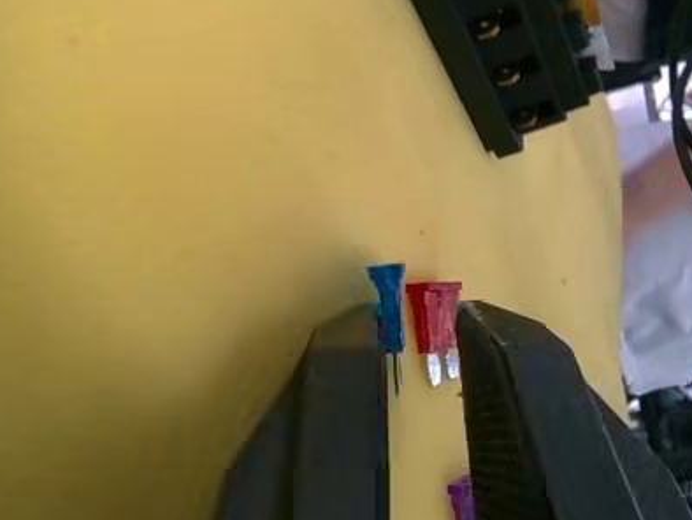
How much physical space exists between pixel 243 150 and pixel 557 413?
0.050 metres

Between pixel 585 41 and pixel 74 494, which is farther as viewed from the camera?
pixel 585 41

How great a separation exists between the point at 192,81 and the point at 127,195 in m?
0.021

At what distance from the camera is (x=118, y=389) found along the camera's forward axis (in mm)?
65

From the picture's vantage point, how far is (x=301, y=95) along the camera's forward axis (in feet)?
0.350

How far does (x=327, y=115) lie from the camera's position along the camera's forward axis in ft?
0.370

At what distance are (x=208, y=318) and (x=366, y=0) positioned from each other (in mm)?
88

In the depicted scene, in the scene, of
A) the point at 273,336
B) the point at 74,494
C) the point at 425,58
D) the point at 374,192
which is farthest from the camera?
the point at 425,58

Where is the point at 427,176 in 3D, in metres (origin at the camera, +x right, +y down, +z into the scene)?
(0.017, -0.017, 0.148)

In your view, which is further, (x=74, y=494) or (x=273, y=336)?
(x=273, y=336)

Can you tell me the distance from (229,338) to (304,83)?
4.7cm

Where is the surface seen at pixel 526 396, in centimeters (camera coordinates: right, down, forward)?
(1.8, 1.3, 6.9)

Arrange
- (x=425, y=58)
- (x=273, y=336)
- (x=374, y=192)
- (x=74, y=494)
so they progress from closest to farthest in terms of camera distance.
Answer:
(x=74, y=494), (x=273, y=336), (x=374, y=192), (x=425, y=58)

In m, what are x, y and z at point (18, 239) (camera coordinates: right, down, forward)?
(-0.028, -0.002, 0.061)

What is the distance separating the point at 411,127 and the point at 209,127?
0.068 meters

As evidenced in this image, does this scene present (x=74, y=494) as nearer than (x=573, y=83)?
Yes

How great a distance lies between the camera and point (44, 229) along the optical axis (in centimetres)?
6.3

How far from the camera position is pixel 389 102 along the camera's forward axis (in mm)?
138

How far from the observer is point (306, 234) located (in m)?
0.099

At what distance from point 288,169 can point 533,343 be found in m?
0.041

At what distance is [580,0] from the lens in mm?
181

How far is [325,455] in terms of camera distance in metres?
0.067

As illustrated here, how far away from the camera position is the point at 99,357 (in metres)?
0.065
